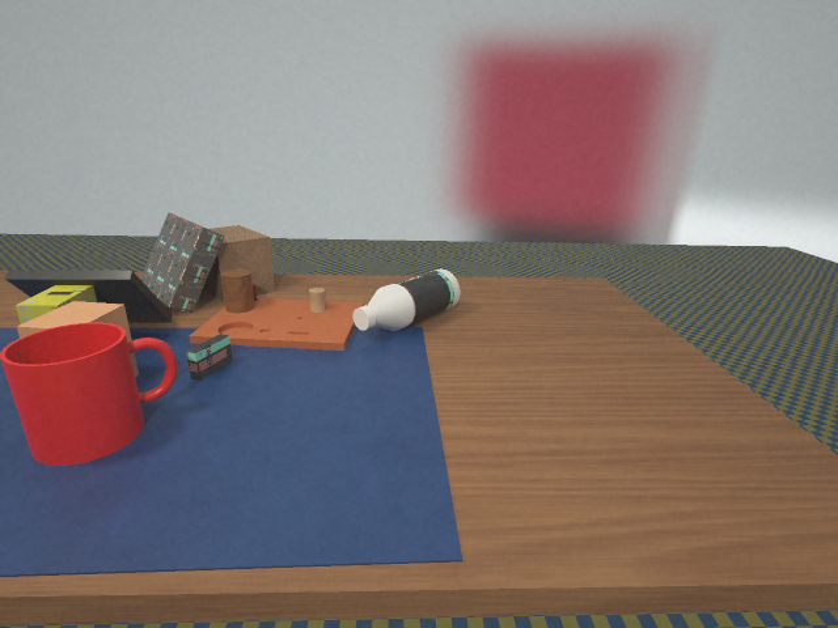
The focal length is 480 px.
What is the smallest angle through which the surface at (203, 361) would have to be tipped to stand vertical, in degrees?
1
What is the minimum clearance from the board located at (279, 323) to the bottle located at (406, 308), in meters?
0.013
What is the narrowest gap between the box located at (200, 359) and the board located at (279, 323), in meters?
0.040
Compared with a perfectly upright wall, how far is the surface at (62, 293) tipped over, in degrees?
89
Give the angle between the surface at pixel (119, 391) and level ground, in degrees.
90
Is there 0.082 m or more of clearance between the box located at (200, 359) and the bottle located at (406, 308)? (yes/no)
yes
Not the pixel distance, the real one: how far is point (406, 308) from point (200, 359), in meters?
0.256
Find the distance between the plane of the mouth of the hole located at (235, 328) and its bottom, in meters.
0.008
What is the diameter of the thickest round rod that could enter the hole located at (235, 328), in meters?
0.044
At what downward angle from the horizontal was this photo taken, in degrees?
21
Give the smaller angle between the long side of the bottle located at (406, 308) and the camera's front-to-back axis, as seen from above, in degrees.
40
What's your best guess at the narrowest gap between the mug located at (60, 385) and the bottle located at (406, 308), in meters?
0.226
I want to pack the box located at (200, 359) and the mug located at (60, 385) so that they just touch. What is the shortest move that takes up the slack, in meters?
0.049
